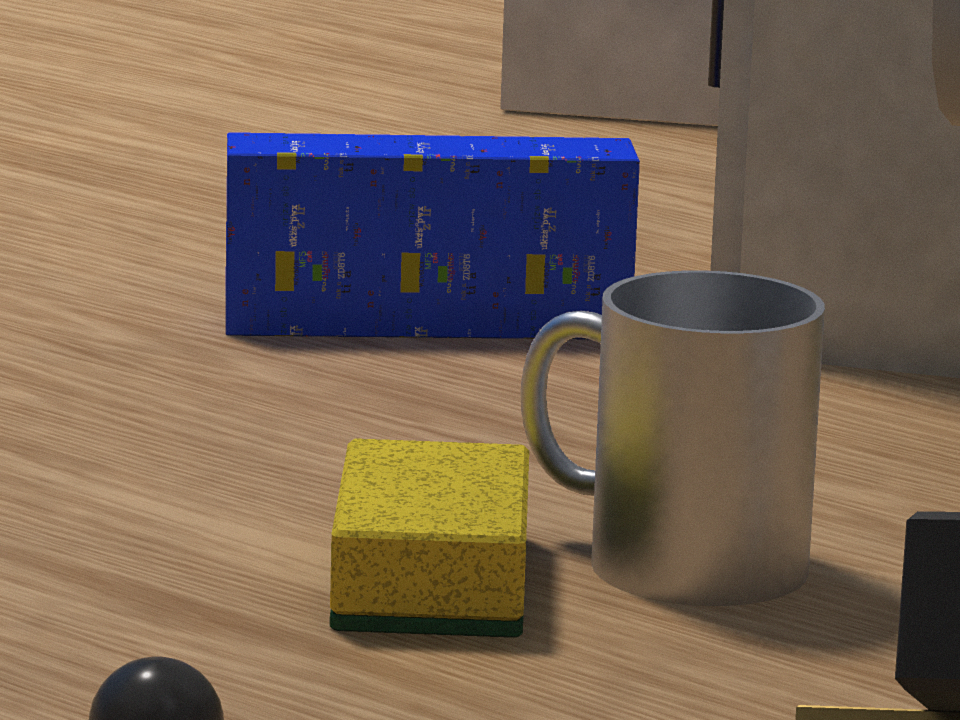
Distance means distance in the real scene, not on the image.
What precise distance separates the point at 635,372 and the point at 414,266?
0.325 m

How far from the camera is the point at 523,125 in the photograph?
2.050 metres

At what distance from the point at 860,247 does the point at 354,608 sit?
1.302 ft

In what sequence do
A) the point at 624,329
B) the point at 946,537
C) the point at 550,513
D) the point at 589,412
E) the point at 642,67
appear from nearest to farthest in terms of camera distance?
1. the point at 946,537
2. the point at 624,329
3. the point at 550,513
4. the point at 589,412
5. the point at 642,67

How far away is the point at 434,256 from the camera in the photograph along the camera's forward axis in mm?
1651

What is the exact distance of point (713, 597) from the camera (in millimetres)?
1353

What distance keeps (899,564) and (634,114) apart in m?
0.695

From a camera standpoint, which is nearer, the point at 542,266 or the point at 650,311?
the point at 650,311

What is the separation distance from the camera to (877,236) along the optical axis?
63.79 inches

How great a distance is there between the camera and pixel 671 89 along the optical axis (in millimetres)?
2052

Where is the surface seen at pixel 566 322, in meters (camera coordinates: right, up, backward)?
(0.032, 0.014, -1.389)

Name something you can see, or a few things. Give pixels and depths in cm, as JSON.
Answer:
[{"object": "sponge", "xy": [430, 538], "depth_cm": 130.8}, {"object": "mug", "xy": [694, 433], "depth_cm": 133.5}]

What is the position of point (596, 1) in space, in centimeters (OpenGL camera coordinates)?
(6.4, 19.6, -204.5)

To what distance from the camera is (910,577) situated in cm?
81.0

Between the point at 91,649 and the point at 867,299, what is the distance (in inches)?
18.46

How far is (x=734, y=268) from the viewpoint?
1.648 m

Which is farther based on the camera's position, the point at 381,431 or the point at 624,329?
the point at 381,431

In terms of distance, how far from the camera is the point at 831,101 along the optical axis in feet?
5.276
